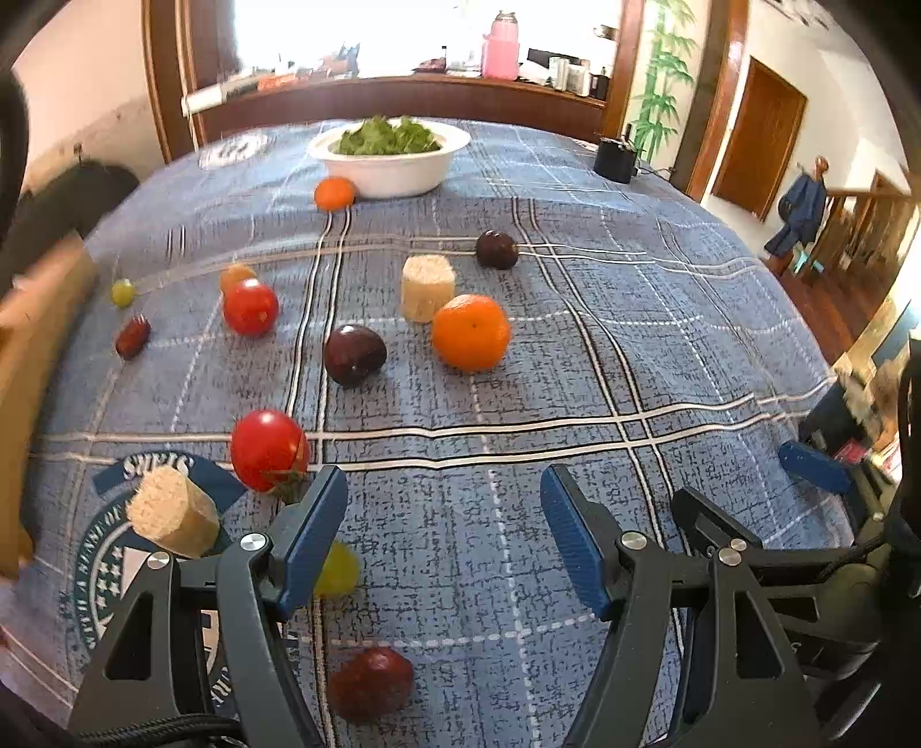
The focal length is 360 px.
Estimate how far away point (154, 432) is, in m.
0.146
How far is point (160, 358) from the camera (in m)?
0.178
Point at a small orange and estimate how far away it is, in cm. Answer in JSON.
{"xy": [334, 193], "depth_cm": 25.9}
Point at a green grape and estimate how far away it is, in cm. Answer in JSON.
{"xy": [338, 570], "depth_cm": 10.8}
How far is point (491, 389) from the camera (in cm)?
17.4
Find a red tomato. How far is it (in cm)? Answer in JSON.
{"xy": [268, 449], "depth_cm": 12.4}
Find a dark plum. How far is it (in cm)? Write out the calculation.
Location: (353, 354)
Opposite edges: (327, 372), (377, 333)
Size in the image = √((377 − 327)² + (372 − 333)²) = 63 px
Actual size ≈ 3.1 cm
Depth = focal length × actual size ÷ size in the image = 360 × 3.1 ÷ 63 = 17.7 cm
